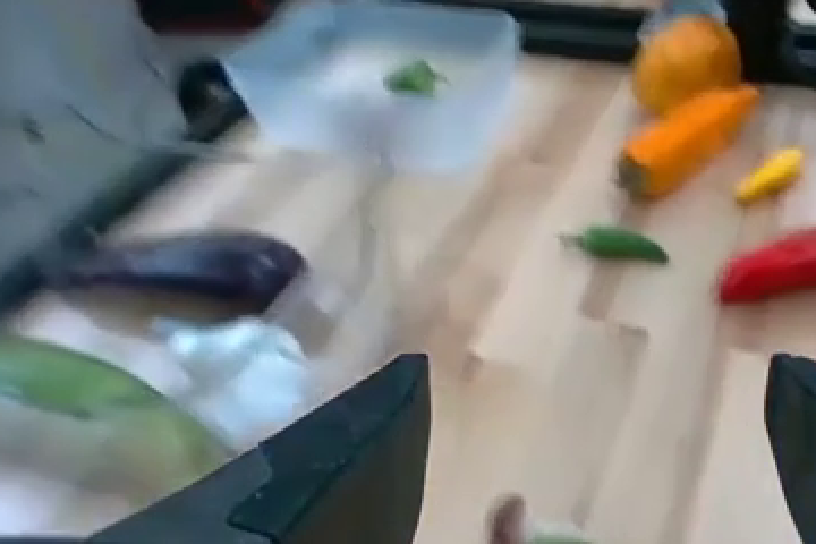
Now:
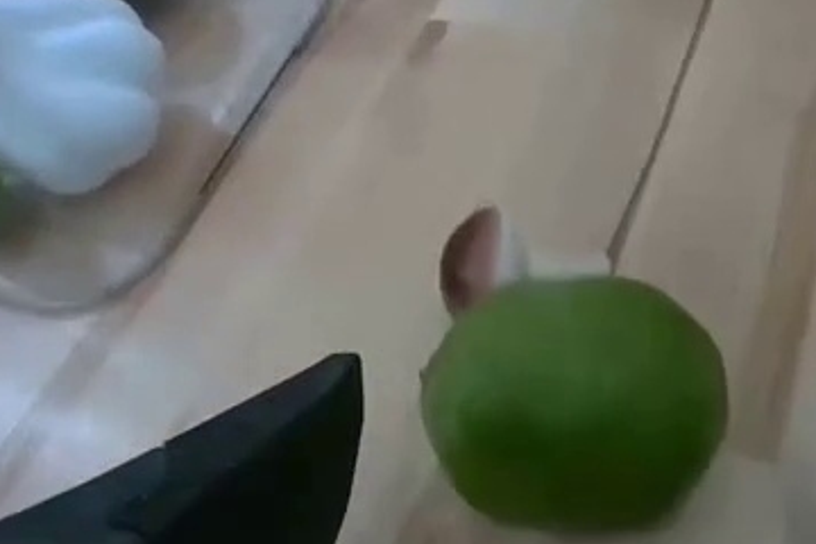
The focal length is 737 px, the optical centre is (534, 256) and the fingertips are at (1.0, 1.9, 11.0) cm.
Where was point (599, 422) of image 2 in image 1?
out of view
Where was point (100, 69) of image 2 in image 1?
[280, 385]
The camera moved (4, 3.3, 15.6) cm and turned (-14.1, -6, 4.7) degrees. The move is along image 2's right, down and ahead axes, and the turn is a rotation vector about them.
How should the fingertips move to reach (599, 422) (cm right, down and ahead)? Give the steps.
In image 1: out of view, so can't triangulate
Depth by eye ≈ 11.2 cm
Right of the camera = (x - centre x) × depth / focal length = (599 - 534) × 11.2 / 737 = 1.0 cm
Down from the camera = (y - centre y) × depth / focal length = (422 - 256) × 11.2 / 737 = 2.5 cm
Offset = (right, down, depth) - fingertips = (1.0, 2.5, 11.2) - (1.0, 1.9, 11.0) = (0.0, 0.6, 0.2) cm
Between the fingers? yes
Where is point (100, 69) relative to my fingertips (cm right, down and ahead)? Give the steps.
In image 1: (280, 385)
Lens distortion: small
Without the rotation = (280, 385) rotated by (14.1, 6, -4.7) degrees = (371, 218)
Shift in x = 371 - 100 = 271 px
Pixels from centre = 371 - 534 = -163 px
Depth = (focal length × move right - pixels from centre × move ahead) / shift = (737 × 4 - (-163) × 15.6) / 271 = (2948 - (-2542.8)) / 271 = 5490.8 / 271 = 20.3 cm
Right of the camera ≈ -12.1 cm
Down from the camera ≈ -5.2 cm
Offset = (right, down, depth) - fingertips = (-12.1, -5.2, 20.3) - (1.0, 1.9, 11.0) = (-13.1, -7.1, 9.3) cm
Between the fingers? no
